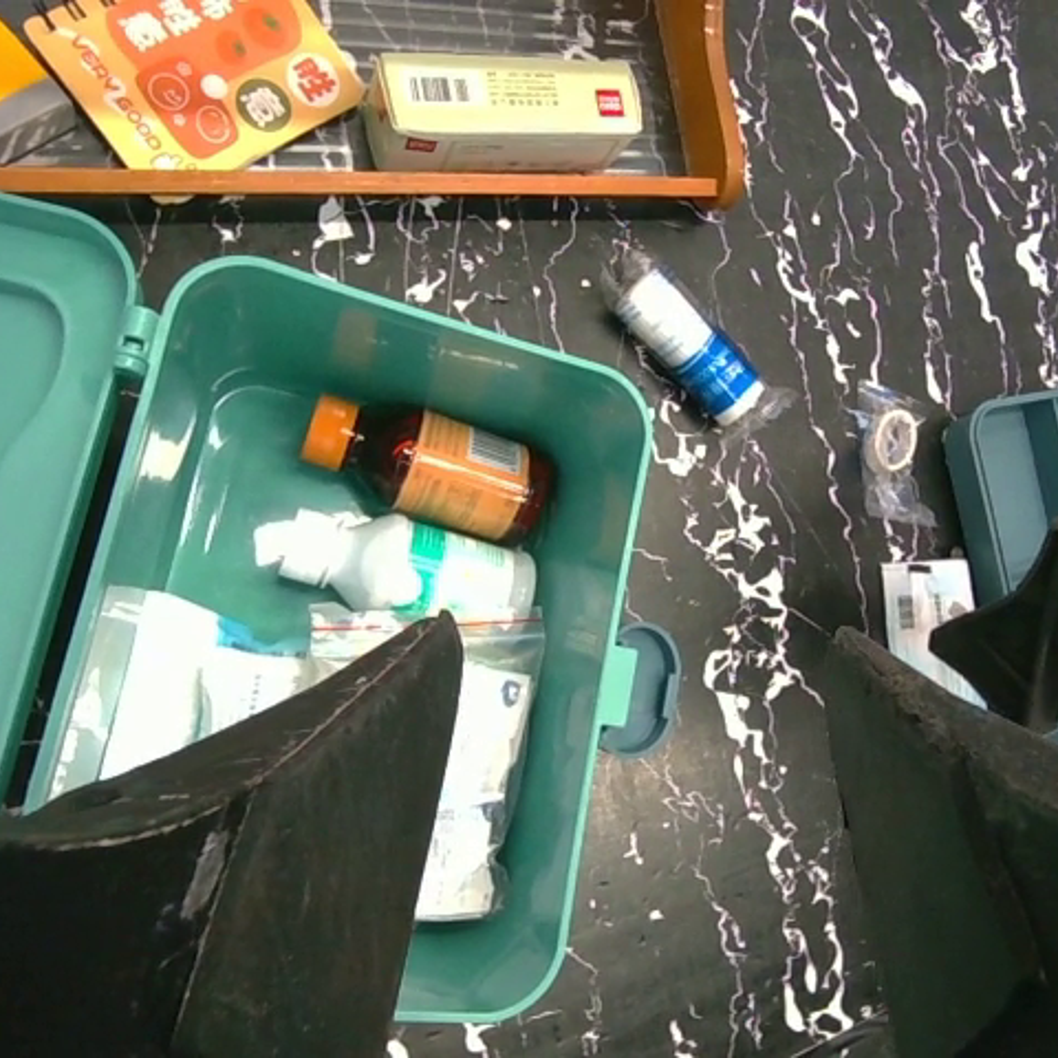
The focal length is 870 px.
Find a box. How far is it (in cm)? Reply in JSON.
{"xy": [439, 111], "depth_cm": 35.5}
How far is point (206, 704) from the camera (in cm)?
31.5
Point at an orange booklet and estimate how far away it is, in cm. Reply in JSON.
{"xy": [190, 82], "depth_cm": 35.4}
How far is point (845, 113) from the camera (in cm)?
51.9
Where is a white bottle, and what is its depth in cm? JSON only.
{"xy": [386, 563], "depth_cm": 34.0}
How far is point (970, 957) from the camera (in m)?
0.08
